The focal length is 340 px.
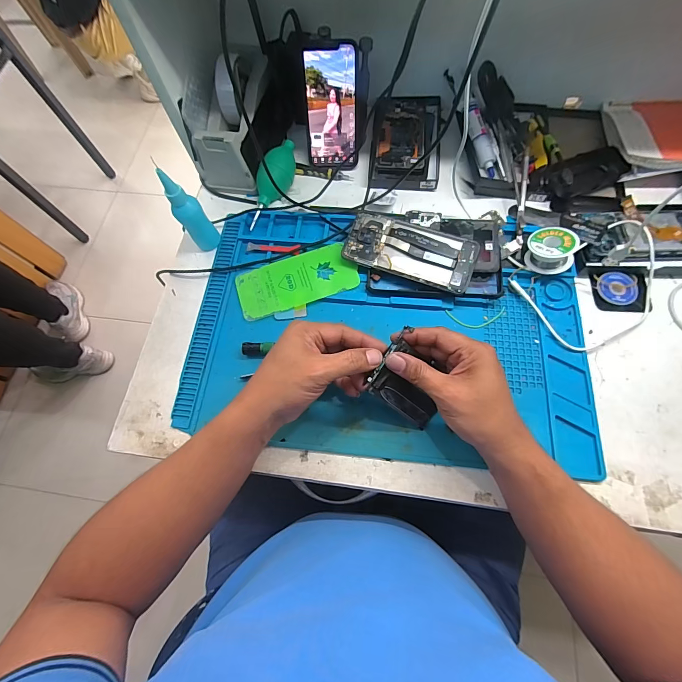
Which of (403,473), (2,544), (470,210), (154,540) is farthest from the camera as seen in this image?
(2,544)

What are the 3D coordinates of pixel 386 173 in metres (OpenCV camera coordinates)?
(0.066, -0.245, 0.496)

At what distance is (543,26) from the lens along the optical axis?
0.550 metres

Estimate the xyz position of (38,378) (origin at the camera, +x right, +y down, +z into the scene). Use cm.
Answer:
(-109.2, 13.7, 122.9)

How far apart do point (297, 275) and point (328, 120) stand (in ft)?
0.761

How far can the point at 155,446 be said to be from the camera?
393 millimetres

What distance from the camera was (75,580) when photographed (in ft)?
0.926

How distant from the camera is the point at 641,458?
36.5cm

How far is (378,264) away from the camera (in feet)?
1.422

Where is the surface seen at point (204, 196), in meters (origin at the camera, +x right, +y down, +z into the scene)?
(-0.210, -0.223, 0.523)

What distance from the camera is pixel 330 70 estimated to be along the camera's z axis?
446 mm

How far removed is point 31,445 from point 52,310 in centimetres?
51.2

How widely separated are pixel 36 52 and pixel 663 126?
2.702 metres

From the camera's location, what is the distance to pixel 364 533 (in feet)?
1.287

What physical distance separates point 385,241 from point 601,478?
356 millimetres

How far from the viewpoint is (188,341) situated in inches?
17.13

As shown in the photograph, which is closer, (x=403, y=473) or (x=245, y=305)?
(x=403, y=473)

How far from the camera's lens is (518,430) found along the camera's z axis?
0.987 feet

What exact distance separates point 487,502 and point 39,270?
1636 mm

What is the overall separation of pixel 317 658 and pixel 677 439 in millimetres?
420

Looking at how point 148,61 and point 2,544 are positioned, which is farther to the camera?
point 2,544

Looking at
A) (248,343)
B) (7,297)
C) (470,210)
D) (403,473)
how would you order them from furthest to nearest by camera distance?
(7,297), (470,210), (248,343), (403,473)

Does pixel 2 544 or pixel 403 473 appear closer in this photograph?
pixel 403 473
